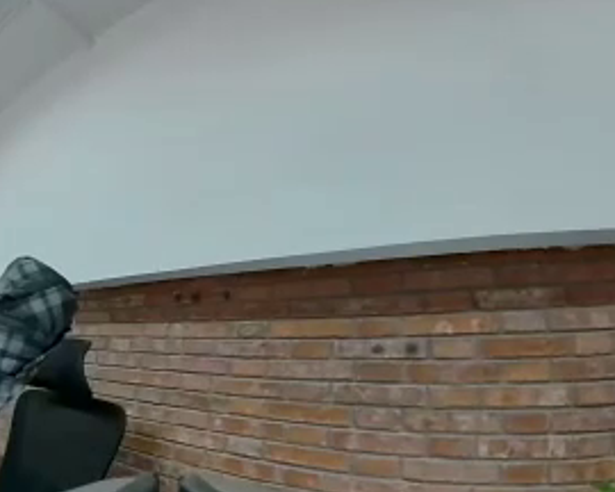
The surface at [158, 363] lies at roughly 115.7 centimetres from the camera.
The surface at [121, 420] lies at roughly 85.0 centimetres from the camera.
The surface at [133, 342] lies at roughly 121.3 centimetres from the camera.
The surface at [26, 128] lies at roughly 175.4 centimetres from the camera.
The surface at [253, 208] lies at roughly 108.7 centimetres from the camera.
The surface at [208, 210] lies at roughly 112.6 centimetres from the camera.
